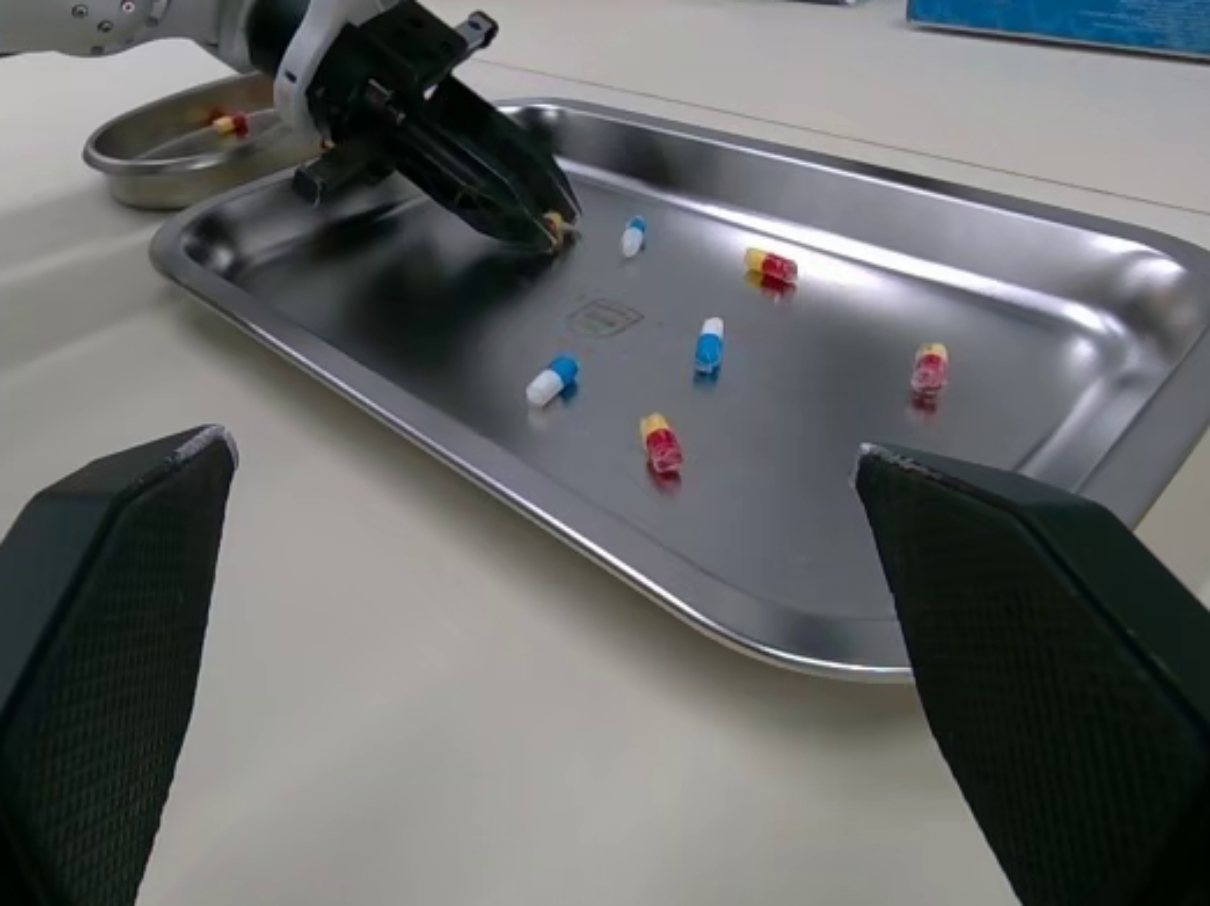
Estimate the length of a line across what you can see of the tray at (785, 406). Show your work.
True size: about 29.0 cm
Edges: (156, 264), (1157, 490)
Size in the image = sqrt((1157 - 156)^2 + (490 - 264)^2) = 1026 px
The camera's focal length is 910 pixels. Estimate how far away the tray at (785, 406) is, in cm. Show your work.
Depth = focal length * true size / size in the image = 910 * 29.0 / 1026 = 25.7 cm
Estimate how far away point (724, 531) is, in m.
0.21
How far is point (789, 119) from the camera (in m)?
0.45
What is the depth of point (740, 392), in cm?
26.0
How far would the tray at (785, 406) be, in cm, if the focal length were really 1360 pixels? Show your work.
Depth = focal length * true size / size in the image = 1360 * 29.0 / 1026 = 38.4 cm
